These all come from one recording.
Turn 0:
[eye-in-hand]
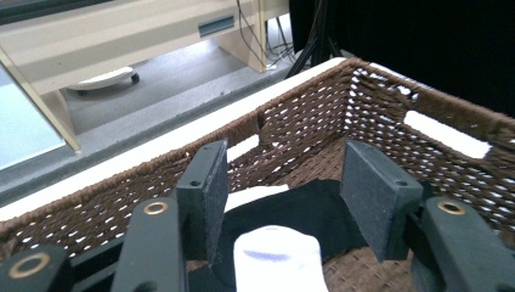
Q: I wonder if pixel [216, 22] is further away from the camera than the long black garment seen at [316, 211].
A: yes
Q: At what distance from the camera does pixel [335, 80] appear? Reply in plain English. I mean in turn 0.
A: Along the camera's viewing axis, pixel [335, 80] is 32.8 cm out.
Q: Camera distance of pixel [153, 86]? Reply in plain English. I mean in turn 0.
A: The distance between the lens and pixel [153, 86] is 175.2 cm.
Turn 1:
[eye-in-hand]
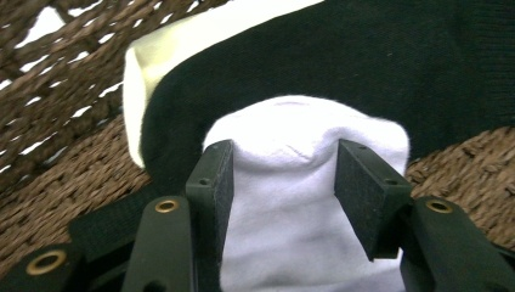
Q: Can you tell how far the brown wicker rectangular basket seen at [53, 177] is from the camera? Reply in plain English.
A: From the lens, the brown wicker rectangular basket seen at [53, 177] is about 14.1 cm away.
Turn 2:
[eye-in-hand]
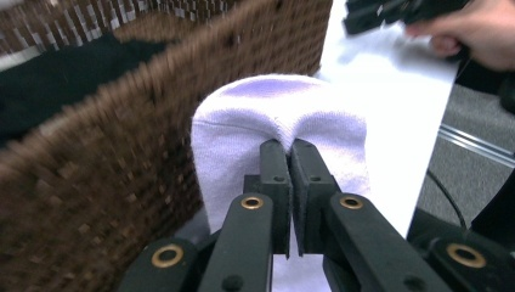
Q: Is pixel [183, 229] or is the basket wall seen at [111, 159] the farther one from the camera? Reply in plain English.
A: Comparing how far pixel [183, 229] and the basket wall seen at [111, 159] are from the camera, the farther is pixel [183, 229].
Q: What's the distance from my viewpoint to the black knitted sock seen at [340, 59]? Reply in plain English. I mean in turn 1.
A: Looking through the camera, the black knitted sock seen at [340, 59] is about 10.9 cm away.
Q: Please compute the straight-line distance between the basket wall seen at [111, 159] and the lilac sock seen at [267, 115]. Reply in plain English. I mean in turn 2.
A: The 3D distance between the basket wall seen at [111, 159] and the lilac sock seen at [267, 115] comes to 6.5 cm.
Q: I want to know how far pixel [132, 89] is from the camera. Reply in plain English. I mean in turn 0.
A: The distance between the lens and pixel [132, 89] is 174.5 cm.
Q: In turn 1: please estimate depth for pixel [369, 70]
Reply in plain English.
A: The z-distance from the camera to pixel [369, 70] is 10.8 cm.
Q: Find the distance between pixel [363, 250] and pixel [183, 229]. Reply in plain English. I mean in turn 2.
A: From pixel [363, 250] to pixel [183, 229] it is 15.5 cm.
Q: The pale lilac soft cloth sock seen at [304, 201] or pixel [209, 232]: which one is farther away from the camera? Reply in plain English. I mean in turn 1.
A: Between the pale lilac soft cloth sock seen at [304, 201] and pixel [209, 232], the one lying at greater depth is the pale lilac soft cloth sock seen at [304, 201].
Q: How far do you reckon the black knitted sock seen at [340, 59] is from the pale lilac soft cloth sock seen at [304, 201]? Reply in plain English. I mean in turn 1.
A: Measured in 3D, the distance from the black knitted sock seen at [340, 59] to the pale lilac soft cloth sock seen at [304, 201] is 6.0 cm.
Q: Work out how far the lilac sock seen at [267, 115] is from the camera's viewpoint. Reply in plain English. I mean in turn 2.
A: Measured from the camera, the lilac sock seen at [267, 115] is 10.0 cm away.
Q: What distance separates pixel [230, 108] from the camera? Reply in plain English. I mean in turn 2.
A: Pixel [230, 108] sits 10.0 cm from the camera.
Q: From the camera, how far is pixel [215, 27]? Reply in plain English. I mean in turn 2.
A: The image puts pixel [215, 27] at a depth of 12.5 cm.
